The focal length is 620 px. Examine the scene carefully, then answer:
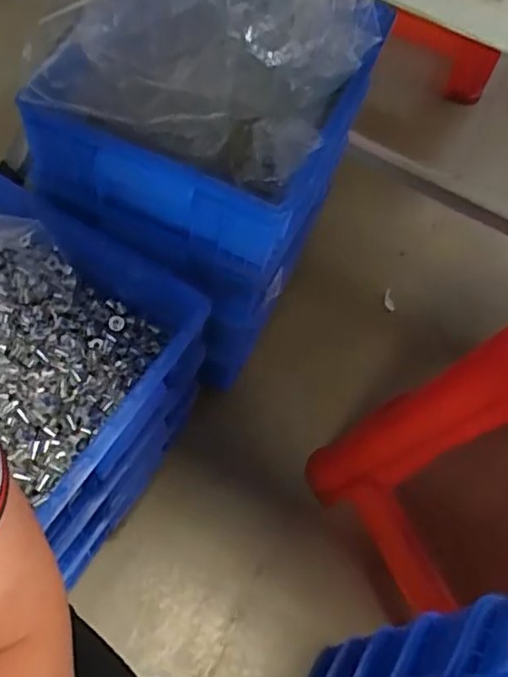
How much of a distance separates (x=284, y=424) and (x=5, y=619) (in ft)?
2.139

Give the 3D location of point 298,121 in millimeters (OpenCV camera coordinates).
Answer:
(46, -223, 630)

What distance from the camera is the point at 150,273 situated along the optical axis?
644mm

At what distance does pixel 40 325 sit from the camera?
2.076 feet

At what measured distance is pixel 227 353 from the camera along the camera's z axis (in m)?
0.749

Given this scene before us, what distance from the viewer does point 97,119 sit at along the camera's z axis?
0.574m

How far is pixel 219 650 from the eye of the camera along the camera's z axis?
30.42 inches

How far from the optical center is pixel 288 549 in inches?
32.58

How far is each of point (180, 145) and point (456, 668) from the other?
1.577ft

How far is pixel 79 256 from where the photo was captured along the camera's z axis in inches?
26.12

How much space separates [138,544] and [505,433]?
1.652ft

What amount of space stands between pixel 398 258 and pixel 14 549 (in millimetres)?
962

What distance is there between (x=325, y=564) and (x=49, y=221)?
0.549 metres

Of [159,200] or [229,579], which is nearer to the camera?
[159,200]

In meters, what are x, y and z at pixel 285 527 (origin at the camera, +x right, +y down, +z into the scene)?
(0.042, 0.255, 0.844)

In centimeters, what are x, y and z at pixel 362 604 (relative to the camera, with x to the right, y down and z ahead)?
(13.4, 33.1, 78.7)

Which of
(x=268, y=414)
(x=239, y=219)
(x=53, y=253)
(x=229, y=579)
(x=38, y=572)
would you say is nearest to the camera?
(x=38, y=572)

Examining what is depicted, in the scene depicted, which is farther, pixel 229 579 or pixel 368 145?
pixel 368 145

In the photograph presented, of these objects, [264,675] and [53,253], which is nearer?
[53,253]

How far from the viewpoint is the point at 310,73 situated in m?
0.662

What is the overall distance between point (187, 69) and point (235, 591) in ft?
2.051

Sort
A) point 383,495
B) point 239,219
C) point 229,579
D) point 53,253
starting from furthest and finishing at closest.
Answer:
point 229,579 → point 383,495 → point 53,253 → point 239,219

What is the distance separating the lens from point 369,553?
2.689 feet
